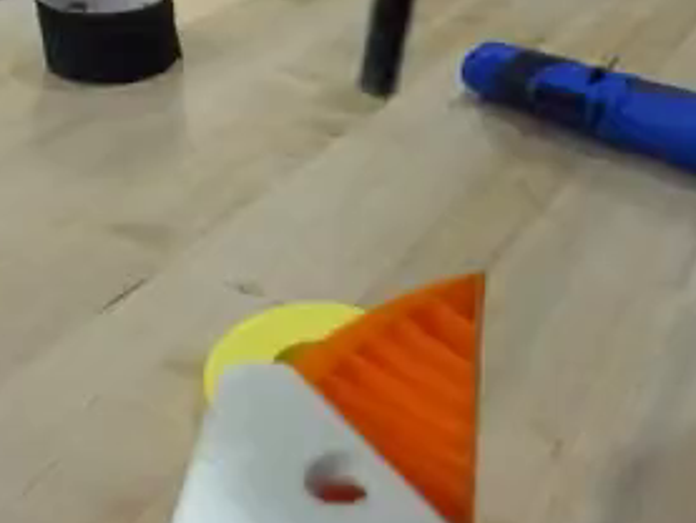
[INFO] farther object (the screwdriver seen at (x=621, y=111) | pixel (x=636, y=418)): The screwdriver seen at (x=621, y=111)
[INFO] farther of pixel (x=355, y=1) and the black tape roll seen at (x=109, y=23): Pixel (x=355, y=1)
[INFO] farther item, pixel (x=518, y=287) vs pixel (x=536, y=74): Pixel (x=536, y=74)
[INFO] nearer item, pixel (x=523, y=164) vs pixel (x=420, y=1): Pixel (x=523, y=164)
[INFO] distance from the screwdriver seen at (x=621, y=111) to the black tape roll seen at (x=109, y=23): 32 cm
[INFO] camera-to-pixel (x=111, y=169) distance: 52 cm
